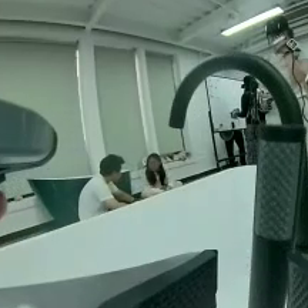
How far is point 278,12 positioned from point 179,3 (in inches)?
58.20

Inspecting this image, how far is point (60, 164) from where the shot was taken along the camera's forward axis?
325.5cm

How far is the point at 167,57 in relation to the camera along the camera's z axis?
4.038 m

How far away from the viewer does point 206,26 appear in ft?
10.529

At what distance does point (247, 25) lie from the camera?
9.446 feet

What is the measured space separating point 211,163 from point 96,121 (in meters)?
2.252

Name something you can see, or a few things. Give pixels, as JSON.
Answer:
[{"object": "black arched faucet", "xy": [277, 206]}]

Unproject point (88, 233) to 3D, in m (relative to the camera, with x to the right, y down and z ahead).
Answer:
(-0.222, 0.251, 0.738)

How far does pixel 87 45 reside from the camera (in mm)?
3318

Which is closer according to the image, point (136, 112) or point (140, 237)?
point (140, 237)

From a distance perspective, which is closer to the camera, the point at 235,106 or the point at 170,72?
the point at 235,106

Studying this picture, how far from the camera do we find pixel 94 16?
2.854 metres

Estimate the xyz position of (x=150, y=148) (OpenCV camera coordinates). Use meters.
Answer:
(-0.062, -0.082, 3.770)

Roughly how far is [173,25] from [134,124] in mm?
1811

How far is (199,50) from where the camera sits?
412.1 cm

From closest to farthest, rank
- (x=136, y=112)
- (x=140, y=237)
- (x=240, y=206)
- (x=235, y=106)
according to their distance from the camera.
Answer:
1. (x=140, y=237)
2. (x=240, y=206)
3. (x=235, y=106)
4. (x=136, y=112)

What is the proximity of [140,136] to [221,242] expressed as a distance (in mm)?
2988

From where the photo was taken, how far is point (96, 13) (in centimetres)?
280.2
